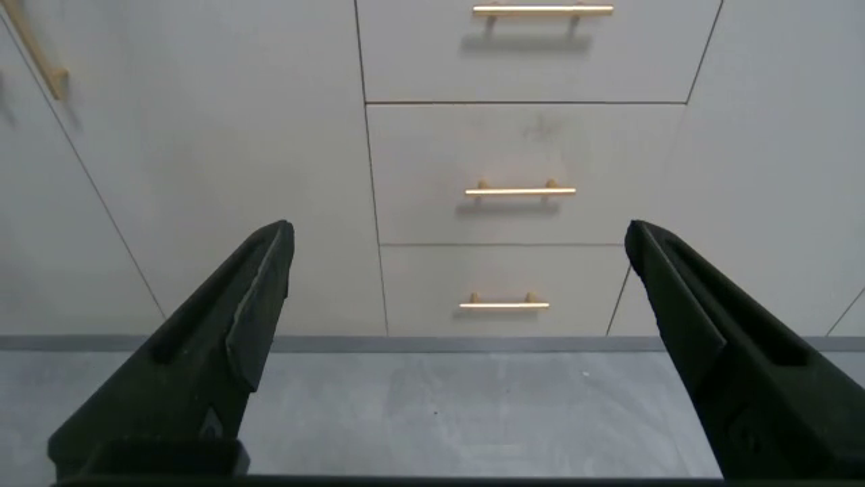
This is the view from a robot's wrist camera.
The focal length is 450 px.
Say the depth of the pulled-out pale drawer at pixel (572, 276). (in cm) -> It's about 71.6 cm away.
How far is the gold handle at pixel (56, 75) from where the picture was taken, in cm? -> I'd say 54.1 cm.
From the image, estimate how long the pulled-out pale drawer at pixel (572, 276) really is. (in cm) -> It's about 38.8 cm long.
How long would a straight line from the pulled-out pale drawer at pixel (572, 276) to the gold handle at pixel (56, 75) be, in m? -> roughly 0.751 m
